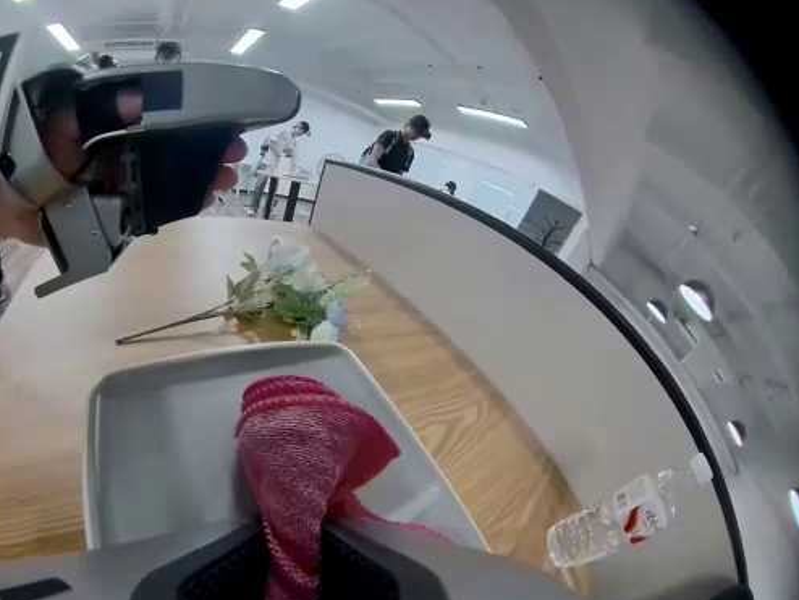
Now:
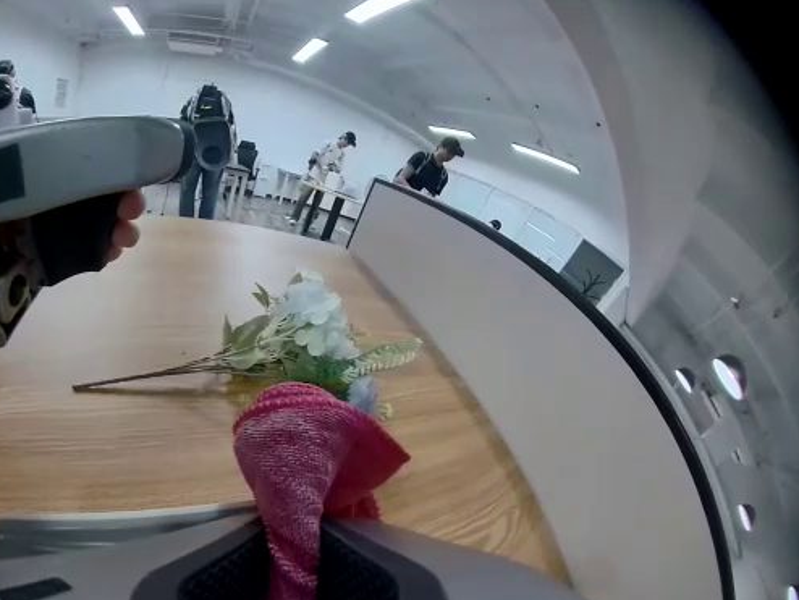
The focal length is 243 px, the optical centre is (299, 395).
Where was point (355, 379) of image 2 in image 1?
[328, 301]
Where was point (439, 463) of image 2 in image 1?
[407, 367]
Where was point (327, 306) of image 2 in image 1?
[301, 254]
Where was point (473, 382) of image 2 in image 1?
[431, 314]
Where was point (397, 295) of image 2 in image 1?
[358, 257]
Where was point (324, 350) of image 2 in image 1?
[304, 286]
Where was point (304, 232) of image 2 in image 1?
[266, 218]
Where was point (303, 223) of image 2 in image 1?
[263, 212]
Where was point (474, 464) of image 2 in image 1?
[441, 369]
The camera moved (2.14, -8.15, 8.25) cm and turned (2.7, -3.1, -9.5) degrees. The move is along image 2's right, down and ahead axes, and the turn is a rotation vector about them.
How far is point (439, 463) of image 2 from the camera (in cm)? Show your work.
Same point in image 1: (407, 367)
Lens distortion: too large to triangulate
Depth by eye ≈ 27.5 cm
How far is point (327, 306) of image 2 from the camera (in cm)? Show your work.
Same point in image 1: (301, 254)
Lens distortion: too large to triangulate
Depth by eye ≈ 20.3 cm
